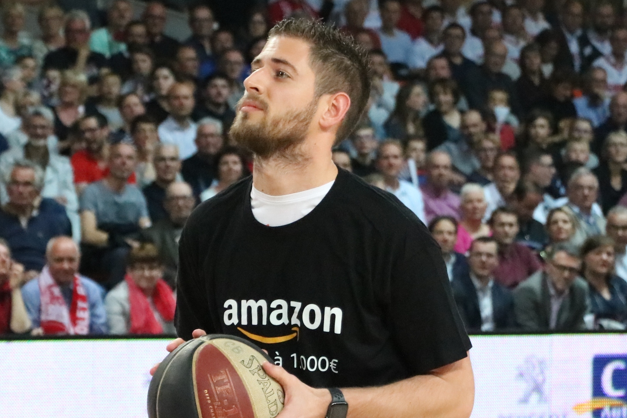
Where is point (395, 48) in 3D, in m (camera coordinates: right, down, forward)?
(0.79, -1.55, 18.05)

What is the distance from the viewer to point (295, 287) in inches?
150

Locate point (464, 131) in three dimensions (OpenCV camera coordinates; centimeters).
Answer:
(131, -68, 1632)

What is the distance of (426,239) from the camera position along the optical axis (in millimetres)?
3842

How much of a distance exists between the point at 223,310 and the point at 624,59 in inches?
645

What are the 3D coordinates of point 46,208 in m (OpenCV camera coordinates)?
(-1.88, 0.00, 12.98)

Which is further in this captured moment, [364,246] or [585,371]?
[585,371]

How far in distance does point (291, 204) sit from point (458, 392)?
0.52 meters

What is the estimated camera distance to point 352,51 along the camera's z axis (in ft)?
12.8

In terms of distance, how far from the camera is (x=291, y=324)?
12.5ft

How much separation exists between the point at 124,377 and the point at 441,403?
817cm

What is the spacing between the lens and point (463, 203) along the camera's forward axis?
14.6 m

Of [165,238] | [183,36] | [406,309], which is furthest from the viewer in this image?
[183,36]

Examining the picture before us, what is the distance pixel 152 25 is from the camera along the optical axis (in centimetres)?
1594

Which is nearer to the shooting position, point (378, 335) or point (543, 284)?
point (378, 335)

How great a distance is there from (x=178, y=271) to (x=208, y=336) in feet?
0.78

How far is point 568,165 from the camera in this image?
16.8m

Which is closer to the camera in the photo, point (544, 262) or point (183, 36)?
point (544, 262)

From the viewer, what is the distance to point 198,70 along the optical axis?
1592cm

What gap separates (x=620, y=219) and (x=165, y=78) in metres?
3.87

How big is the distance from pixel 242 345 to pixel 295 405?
0.24m

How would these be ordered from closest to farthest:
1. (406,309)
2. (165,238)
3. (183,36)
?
(406,309) < (165,238) < (183,36)

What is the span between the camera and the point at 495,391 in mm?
13045
